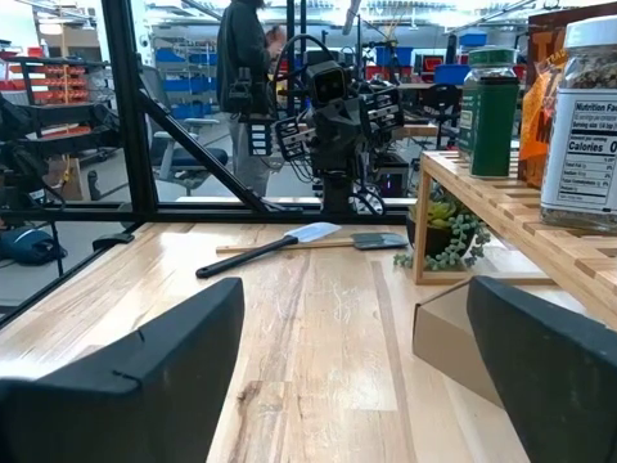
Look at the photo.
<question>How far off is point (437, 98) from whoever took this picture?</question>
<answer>roughly 4523 mm</answer>
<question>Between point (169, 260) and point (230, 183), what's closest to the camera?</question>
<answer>point (169, 260)</answer>
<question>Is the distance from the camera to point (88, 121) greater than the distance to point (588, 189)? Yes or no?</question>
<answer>yes</answer>
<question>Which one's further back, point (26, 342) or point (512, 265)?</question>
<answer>point (512, 265)</answer>
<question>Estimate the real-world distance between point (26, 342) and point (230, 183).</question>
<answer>roughly 408 mm</answer>
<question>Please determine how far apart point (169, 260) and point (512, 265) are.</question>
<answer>roughly 491 mm</answer>
